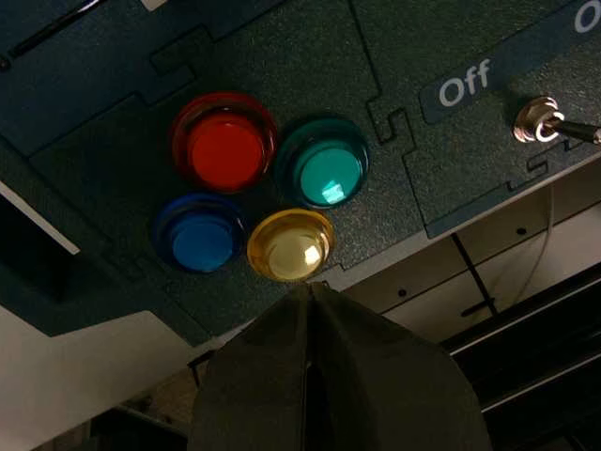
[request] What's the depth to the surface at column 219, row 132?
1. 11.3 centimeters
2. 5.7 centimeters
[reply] 1
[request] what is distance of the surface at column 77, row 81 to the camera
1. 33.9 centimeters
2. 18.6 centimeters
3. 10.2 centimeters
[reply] 3
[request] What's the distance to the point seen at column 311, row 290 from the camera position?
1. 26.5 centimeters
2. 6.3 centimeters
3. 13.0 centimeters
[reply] 3
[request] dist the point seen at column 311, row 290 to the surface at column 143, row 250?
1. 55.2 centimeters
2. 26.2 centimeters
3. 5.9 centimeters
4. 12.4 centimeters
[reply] 3
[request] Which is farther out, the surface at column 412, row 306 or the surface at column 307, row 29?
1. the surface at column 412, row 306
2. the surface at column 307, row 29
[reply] 1
